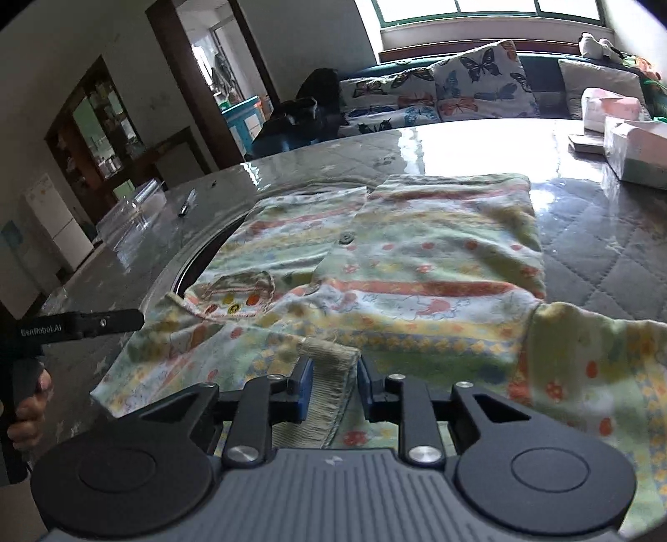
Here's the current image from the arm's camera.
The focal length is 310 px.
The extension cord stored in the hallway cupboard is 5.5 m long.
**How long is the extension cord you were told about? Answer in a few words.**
5.5 m long

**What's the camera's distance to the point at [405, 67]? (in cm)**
149.6

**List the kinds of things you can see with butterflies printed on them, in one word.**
Pillows

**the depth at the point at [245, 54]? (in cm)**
326.9

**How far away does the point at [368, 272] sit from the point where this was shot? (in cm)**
23.2

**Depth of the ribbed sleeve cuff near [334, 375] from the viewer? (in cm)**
14.4

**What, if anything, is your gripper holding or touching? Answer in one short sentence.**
A ribbed cuff is between my gripper's two fingers.

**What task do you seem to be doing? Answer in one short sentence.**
I seem to be folding or arranging a piece of clothing on a table.

